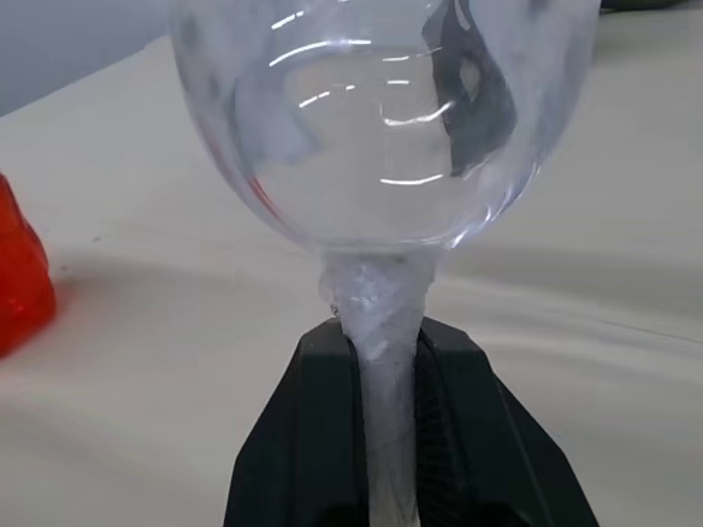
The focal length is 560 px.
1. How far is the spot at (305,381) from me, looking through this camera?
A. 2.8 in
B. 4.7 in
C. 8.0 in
A.
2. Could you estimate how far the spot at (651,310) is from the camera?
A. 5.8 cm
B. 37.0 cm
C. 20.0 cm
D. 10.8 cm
C.
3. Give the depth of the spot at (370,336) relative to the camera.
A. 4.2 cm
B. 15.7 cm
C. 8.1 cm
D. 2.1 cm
C.
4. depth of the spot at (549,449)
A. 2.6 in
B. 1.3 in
A.
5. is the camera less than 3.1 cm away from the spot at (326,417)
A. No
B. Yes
A.
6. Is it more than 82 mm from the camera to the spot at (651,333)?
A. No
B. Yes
B.
